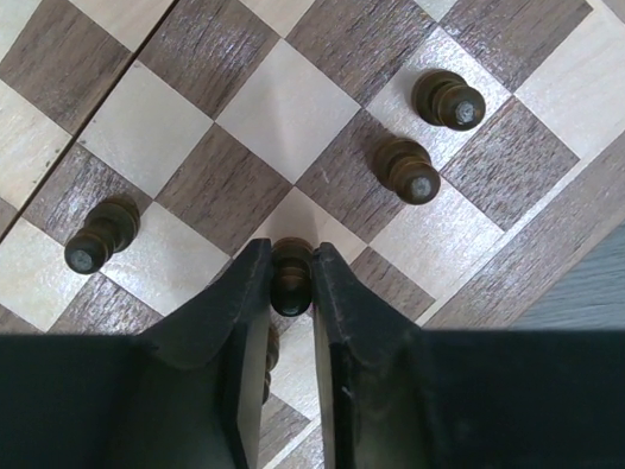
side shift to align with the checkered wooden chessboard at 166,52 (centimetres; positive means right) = -3
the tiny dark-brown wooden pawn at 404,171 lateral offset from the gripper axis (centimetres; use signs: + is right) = +3
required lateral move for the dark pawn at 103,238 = left
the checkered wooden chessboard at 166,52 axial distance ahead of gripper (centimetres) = 4
